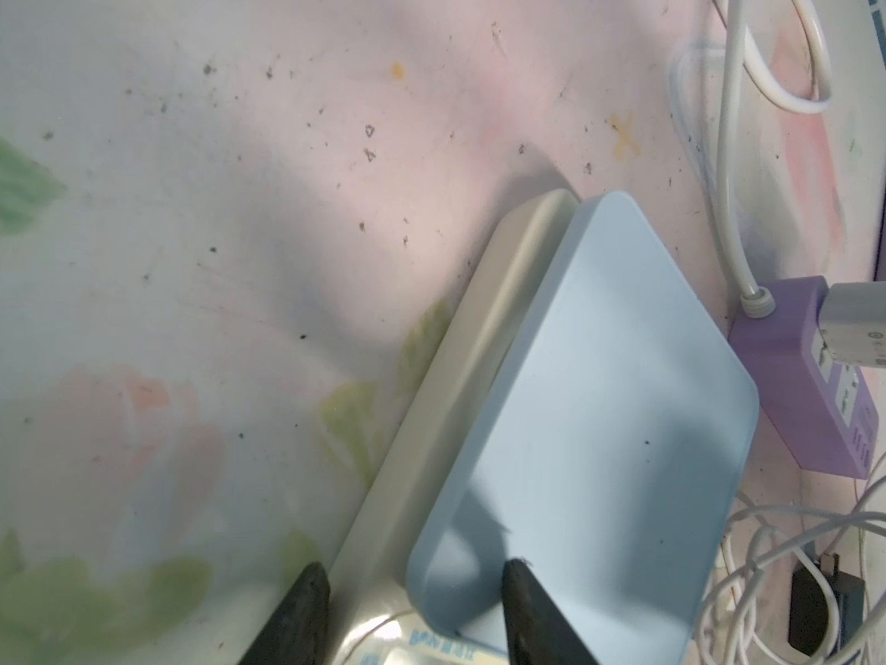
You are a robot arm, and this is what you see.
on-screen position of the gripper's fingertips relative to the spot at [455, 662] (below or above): above
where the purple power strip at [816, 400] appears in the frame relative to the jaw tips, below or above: above
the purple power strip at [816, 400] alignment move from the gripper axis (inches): right 8.9 and down 1.1
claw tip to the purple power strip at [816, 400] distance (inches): 10.1
